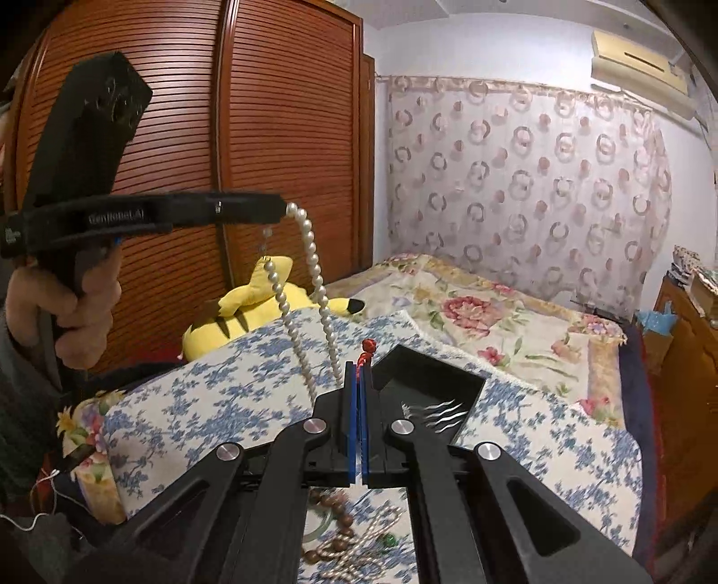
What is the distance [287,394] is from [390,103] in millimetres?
2377

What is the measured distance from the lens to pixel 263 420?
31.4 cm

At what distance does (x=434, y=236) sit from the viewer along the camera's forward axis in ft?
7.10

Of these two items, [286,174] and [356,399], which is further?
[286,174]

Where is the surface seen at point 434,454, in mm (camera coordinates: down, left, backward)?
(41, -21, -66)

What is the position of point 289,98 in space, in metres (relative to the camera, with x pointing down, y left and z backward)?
(-0.787, 0.262, -0.826)

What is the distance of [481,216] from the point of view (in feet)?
6.07

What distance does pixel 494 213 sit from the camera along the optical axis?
1.78 metres

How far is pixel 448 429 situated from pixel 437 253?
2058 mm

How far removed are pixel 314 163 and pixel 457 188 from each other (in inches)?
50.38

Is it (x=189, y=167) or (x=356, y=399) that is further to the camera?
(x=189, y=167)

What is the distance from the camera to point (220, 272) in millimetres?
907

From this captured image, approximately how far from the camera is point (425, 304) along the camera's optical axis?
3.799ft

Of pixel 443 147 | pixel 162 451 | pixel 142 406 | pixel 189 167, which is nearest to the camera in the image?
pixel 162 451

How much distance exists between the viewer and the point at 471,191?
181.9 cm

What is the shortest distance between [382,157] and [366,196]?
945 mm

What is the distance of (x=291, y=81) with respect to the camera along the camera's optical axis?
793mm

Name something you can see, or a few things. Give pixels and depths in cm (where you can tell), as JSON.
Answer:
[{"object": "red cord", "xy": [369, 347]}, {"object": "blue-flowered cover", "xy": [188, 404], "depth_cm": 32.2}]
